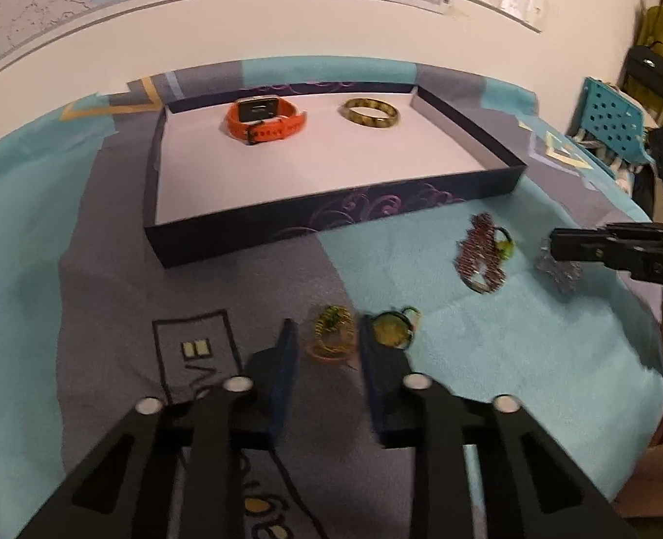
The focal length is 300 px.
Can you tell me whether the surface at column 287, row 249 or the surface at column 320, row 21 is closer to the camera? The surface at column 287, row 249
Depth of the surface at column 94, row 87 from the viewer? 0.225 meters
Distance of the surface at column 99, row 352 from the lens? 0.113 meters
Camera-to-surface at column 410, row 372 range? 0.089 meters
